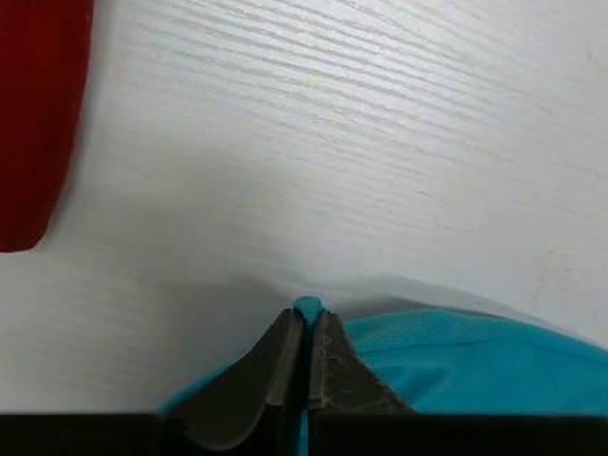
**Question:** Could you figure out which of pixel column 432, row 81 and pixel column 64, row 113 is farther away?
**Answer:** pixel column 432, row 81

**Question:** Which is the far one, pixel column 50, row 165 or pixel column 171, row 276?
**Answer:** pixel column 171, row 276

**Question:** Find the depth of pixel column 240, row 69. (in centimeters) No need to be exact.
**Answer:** roughly 17 centimeters

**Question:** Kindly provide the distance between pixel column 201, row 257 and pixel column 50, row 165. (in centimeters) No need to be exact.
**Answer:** roughly 5 centimeters

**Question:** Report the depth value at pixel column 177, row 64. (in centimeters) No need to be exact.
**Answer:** roughly 17 centimeters

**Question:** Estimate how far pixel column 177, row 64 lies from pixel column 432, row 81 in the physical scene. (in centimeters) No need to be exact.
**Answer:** roughly 8 centimeters

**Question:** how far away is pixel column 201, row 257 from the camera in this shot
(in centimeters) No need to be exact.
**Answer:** roughly 18 centimeters

